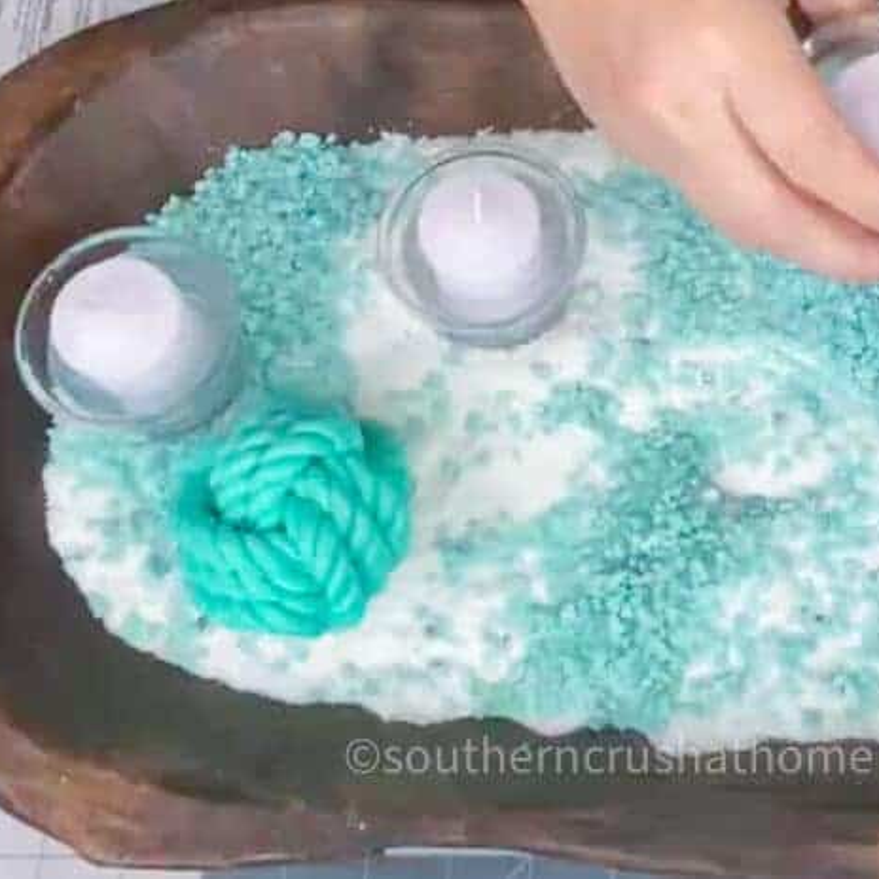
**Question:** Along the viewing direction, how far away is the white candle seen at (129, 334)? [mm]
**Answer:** 874mm

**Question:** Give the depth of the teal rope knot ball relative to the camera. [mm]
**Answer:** 852mm

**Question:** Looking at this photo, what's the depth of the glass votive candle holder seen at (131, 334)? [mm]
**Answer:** 874mm

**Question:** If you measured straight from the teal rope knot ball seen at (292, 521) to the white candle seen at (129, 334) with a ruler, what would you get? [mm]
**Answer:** 83mm

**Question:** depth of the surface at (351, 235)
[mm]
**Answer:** 939mm

